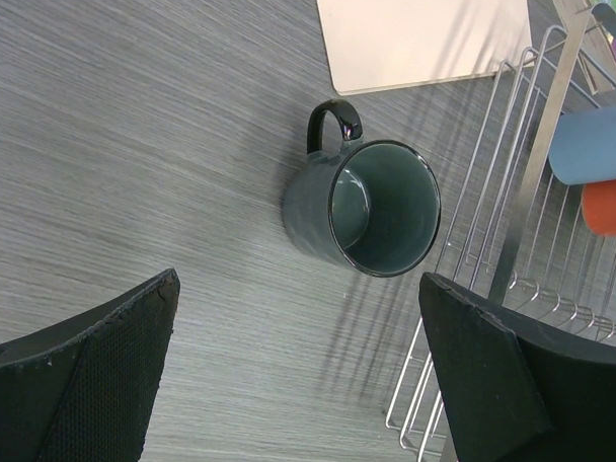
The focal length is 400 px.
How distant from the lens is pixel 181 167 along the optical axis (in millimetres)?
285

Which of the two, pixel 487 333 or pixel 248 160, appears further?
pixel 248 160

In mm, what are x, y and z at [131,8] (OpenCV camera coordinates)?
(-119, -150, 266)

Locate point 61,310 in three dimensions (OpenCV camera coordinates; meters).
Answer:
(-0.160, 0.052, 0.257)

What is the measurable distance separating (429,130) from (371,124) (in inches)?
2.61

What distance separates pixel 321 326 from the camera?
13.35 inches

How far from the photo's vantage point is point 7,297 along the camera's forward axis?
9.63 inches

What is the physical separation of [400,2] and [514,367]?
35.7cm

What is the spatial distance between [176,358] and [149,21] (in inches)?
9.34

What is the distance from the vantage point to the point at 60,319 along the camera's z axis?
25.7 centimetres

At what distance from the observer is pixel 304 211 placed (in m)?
0.278

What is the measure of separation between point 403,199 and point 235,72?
15.8 centimetres

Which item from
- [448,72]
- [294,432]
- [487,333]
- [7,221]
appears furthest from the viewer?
[448,72]

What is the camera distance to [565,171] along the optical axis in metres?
0.410

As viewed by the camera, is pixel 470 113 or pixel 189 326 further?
pixel 470 113

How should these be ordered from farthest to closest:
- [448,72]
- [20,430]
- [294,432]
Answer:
[448,72] > [294,432] > [20,430]

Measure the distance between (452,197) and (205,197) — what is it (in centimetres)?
24.3

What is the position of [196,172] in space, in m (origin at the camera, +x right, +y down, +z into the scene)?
(-0.081, -0.042, 0.289)

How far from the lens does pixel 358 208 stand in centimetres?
34.1

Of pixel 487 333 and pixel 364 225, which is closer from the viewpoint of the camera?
pixel 487 333

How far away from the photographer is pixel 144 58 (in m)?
0.271

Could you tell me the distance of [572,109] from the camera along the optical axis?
471 millimetres

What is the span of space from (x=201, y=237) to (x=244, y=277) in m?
0.045
